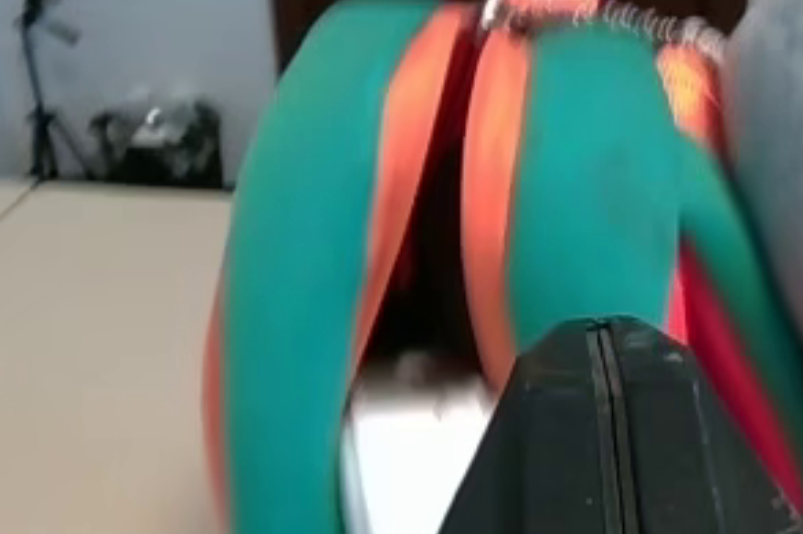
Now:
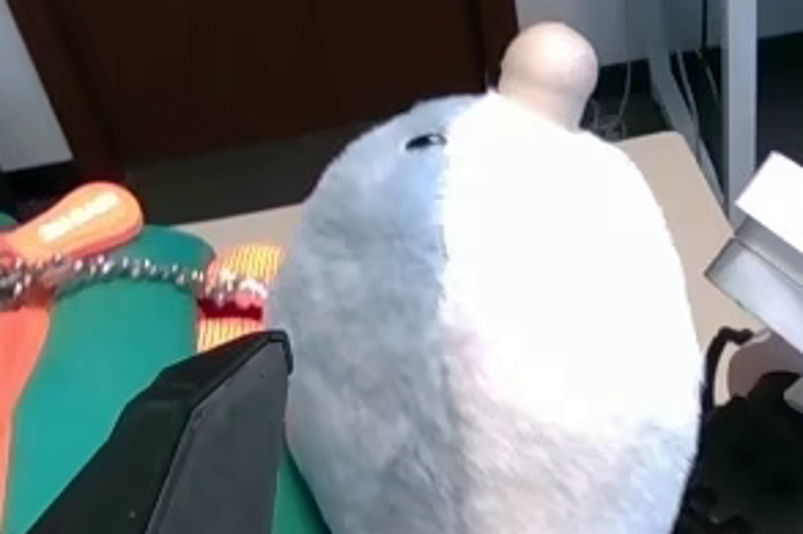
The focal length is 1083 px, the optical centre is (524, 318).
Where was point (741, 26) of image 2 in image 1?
out of view
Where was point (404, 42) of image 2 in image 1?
hidden
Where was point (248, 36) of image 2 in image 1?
hidden
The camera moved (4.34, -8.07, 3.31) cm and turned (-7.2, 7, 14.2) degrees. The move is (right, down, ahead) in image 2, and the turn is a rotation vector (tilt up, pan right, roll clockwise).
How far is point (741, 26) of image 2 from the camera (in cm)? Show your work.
In image 1: out of view, so can't triangulate
Depth by eye ≈ 153.8 cm
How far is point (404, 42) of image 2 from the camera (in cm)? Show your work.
In image 1: hidden, so can't triangulate
Depth by eye ≈ 237.2 cm
